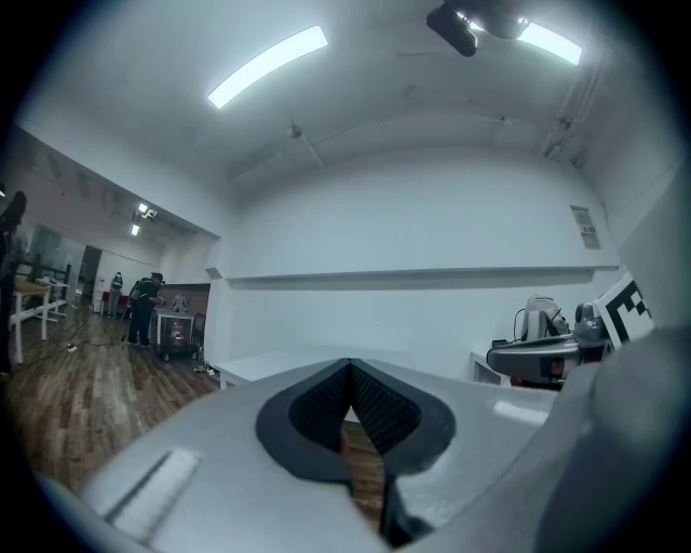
Question: Find which of the table located at (270, 365) and the spot at (286, 355) lies farther from the camera.
A: the table located at (270, 365)
B: the spot at (286, 355)
Answer: B

Question: Find which of the spot at (377, 211) and the spot at (454, 288) lies farther from the camera.
A: the spot at (377, 211)
B: the spot at (454, 288)
Answer: A

Question: Find which of the spot at (409, 245) and the spot at (337, 148) lies farther from the camera.
A: the spot at (409, 245)
B: the spot at (337, 148)
Answer: B

